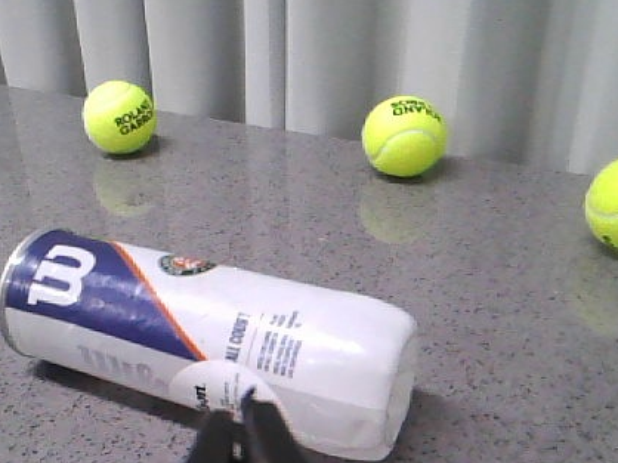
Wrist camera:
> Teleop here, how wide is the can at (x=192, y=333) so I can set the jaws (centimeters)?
roughly 6.9cm
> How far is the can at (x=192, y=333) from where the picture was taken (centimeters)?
roughly 33.0cm
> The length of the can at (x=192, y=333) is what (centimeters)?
roughly 21.0cm
